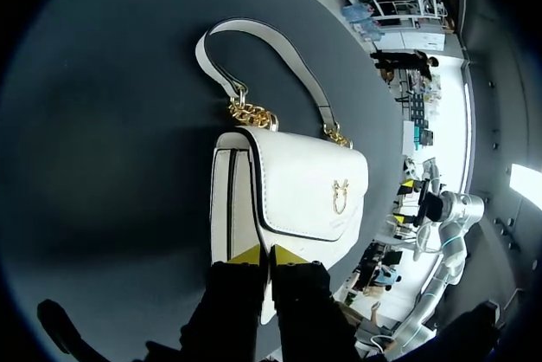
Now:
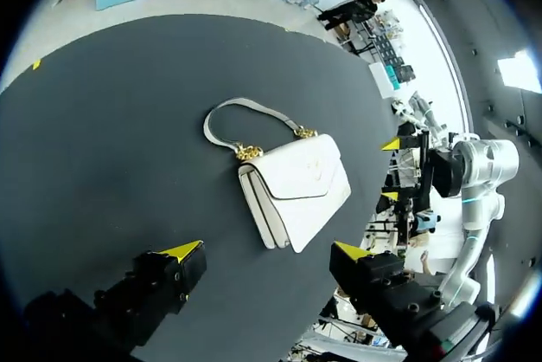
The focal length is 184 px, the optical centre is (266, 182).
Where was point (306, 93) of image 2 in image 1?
[375, 131]
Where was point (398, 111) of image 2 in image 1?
[407, 169]
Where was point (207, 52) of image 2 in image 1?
[346, 65]
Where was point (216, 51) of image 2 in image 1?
[350, 68]
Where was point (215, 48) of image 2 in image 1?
[350, 65]
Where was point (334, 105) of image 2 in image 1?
[382, 147]
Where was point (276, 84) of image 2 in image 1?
[367, 115]
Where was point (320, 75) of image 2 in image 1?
[383, 119]
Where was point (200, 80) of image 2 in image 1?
[341, 87]
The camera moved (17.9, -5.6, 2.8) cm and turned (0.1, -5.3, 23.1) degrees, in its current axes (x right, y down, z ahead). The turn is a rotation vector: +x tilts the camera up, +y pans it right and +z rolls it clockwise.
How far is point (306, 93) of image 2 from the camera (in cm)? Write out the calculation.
Match in image 1: (375, 131)
Lens distortion: too large to triangulate
Depth: about 40.1 cm
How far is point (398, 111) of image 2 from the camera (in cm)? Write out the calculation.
Match in image 1: (407, 169)
Lens distortion: too large to triangulate
Depth: about 158.6 cm
